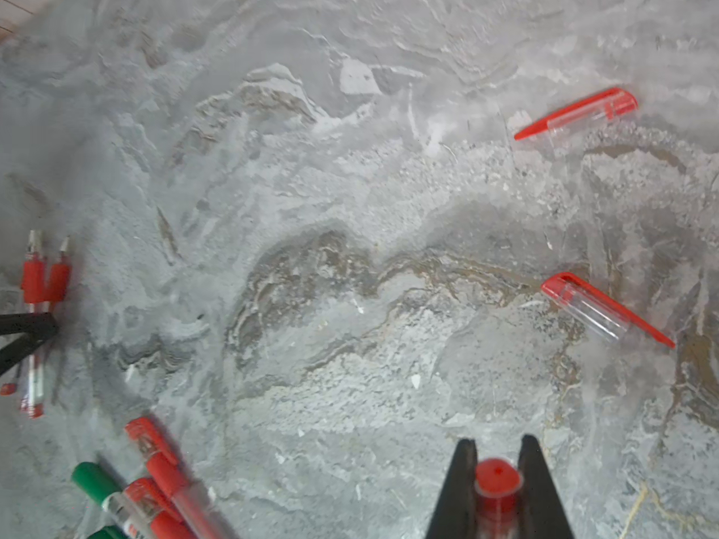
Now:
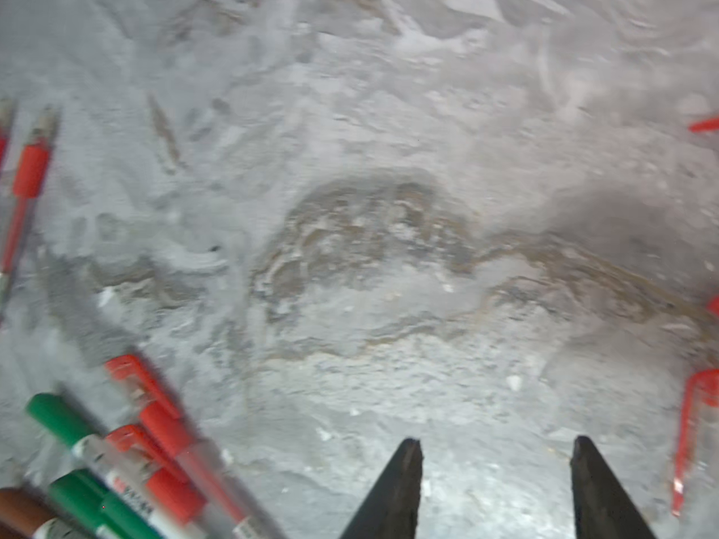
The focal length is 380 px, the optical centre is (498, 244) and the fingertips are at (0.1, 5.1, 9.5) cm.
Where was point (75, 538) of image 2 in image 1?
out of view
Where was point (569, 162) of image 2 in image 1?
[437, 186]
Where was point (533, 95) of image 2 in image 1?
[407, 142]
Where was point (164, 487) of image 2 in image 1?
[163, 527]
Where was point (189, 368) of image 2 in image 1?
[184, 420]
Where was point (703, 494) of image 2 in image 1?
[576, 454]
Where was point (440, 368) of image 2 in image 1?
[360, 380]
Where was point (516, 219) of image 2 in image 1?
[404, 241]
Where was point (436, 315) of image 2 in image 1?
[354, 335]
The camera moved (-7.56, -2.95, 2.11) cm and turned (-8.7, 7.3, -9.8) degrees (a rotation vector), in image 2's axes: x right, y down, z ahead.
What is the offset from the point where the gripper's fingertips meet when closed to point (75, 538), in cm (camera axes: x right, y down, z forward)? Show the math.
Match in image 1: out of view, so can't triangulate
Depth by eye ≈ 20.3 cm
Right of the camera ≈ -22.7 cm
Down from the camera ≈ 14.8 cm
Offset = (right, down, depth) − fingertips = (-22.7, 14.8, 20.3) − (0.1, 5.1, 9.5) = (-22.8, 9.7, 10.8) cm
Would the fingertips close on that exact spot? no
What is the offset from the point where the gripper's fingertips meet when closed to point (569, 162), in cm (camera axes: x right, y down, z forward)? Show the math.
Match in image 1: (437, 186)
Lens distortion: small
Corrected for the turn = (437, 186) rotated by (8.7, -7.3, 9.8) degrees = (400, 108)
Shift in x = 400 − 569 = -169 px
Pixels from centre = 400 − 498 = -98 px
Depth = (focal length × move right − pixels from centre × move ahead) / shift = (380 × (-7.56) − (-98) × 2.11) / (-169) = (-2872.8 − (-206.78)) / (-169) = -2666.02 / (-169) = 15.8 cm
Right of the camera ≈ 2.9 cm
Down from the camera ≈ -3.2 cm
Offset = (right, down, depth) − fingertips = (2.9, -3.2, 15.8) − (0.1, 5.1, 9.5) = (2.8, -8.3, 6.3) cm
Would the fingertips close on that exact spot? no
